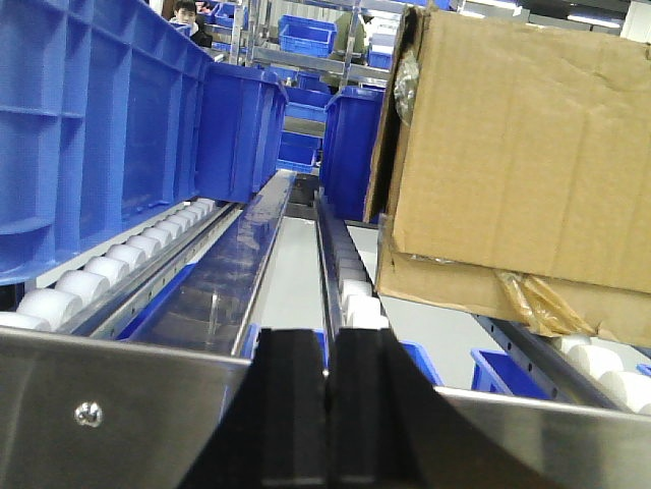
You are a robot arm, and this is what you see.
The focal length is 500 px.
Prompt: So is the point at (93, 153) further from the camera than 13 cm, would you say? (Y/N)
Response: Y.

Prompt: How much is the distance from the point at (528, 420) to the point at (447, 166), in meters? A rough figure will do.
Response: Best guess: 0.17 m.

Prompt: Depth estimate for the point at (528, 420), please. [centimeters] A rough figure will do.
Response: Maybe 20 cm.

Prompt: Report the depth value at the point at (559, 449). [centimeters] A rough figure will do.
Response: 21 cm.

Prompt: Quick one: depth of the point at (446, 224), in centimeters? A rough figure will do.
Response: It's 33 cm away.

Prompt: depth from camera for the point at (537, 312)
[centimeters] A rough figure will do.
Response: 34 cm.

